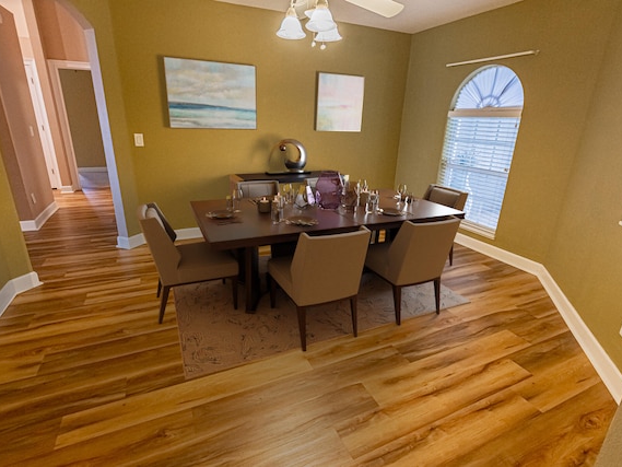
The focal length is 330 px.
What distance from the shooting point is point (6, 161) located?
12.8ft

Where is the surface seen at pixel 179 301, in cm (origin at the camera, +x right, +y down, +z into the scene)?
(-109, 56, 269)

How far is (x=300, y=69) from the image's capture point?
4096mm

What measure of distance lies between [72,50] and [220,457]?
22.8ft

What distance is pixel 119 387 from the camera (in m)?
1.80

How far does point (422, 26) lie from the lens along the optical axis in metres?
4.23

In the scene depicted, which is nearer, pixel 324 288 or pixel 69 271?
pixel 324 288

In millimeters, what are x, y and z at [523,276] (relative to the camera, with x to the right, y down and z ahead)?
(2170, 437, 3398)

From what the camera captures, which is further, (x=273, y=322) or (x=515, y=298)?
(x=515, y=298)

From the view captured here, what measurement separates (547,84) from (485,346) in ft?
8.44

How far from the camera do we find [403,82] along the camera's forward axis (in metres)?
4.77

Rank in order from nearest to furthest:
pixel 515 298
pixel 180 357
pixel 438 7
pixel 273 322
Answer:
pixel 180 357
pixel 273 322
pixel 515 298
pixel 438 7

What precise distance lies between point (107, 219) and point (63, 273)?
73.5 inches

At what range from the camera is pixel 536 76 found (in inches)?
127

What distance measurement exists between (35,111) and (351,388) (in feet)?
22.8

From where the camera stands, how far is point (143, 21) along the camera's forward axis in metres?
3.29

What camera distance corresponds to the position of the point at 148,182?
3750 millimetres

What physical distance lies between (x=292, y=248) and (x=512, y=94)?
2879mm

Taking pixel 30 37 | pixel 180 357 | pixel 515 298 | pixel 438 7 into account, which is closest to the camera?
pixel 180 357

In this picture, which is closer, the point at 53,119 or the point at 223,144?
the point at 223,144

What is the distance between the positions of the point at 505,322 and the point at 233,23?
3978 mm

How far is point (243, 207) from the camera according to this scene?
2.76 meters

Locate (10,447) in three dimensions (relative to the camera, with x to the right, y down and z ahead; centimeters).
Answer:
(-136, 97, 146)
